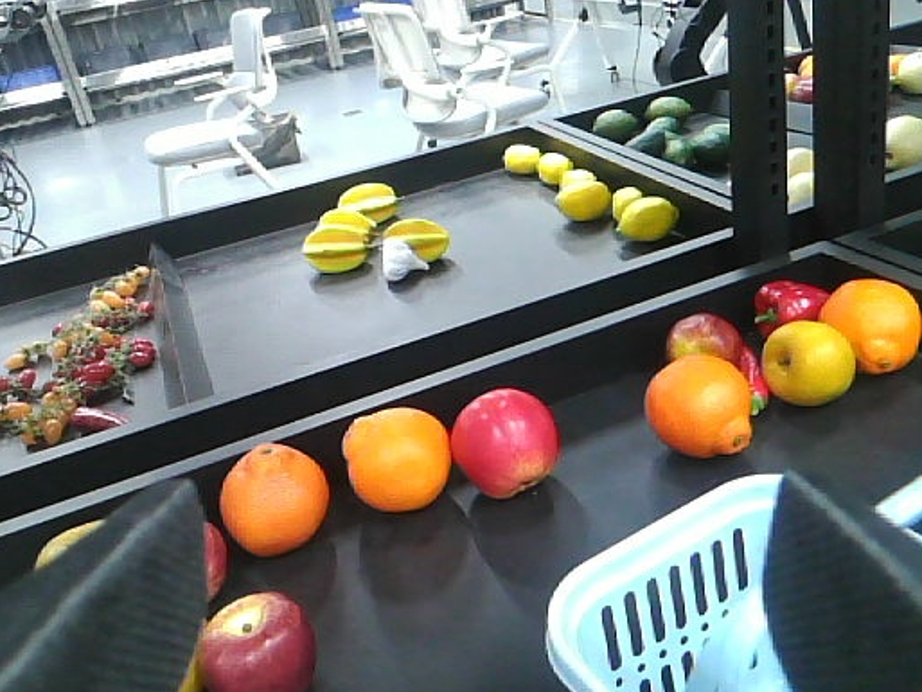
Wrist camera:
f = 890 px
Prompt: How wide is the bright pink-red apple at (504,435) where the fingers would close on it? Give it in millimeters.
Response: 92 mm

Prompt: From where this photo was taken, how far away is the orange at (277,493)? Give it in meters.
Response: 0.740 m

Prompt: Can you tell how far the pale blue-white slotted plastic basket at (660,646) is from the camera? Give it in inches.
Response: 20.6 in

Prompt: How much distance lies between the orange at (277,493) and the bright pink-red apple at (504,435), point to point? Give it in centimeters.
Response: 19.4 cm

